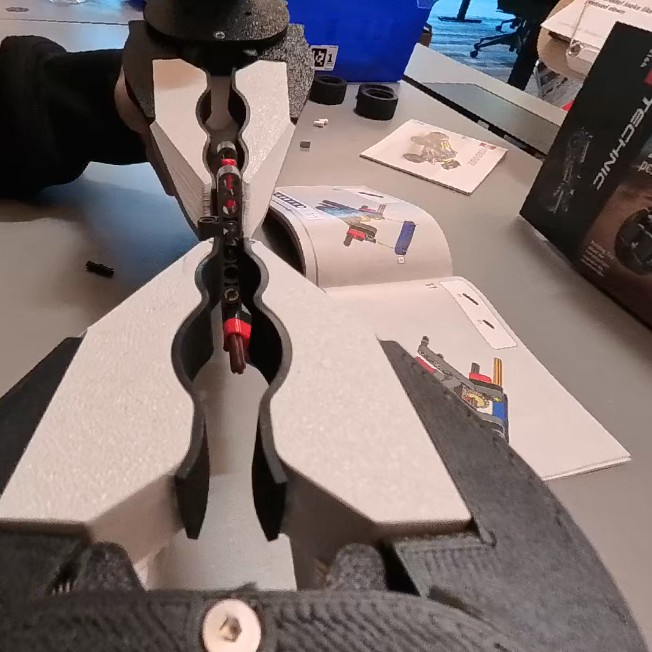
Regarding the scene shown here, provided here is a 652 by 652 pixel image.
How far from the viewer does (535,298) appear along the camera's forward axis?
34.2 cm

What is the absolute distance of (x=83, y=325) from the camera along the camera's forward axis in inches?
9.13

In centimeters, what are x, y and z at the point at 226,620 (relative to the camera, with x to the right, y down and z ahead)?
(-1.1, 3.1, 5.3)

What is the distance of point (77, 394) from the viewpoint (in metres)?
0.08

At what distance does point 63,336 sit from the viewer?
22.4 centimetres

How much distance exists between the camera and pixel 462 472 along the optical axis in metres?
0.08

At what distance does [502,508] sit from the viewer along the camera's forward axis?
0.07m

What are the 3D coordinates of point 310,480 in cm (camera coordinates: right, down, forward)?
(-0.3, 2.1, 7.1)

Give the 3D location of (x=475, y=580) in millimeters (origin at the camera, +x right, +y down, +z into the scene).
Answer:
(16, 29, 65)

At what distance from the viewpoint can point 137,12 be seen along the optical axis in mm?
788

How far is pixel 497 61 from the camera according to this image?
423.8 centimetres

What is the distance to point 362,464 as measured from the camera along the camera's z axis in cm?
7.5
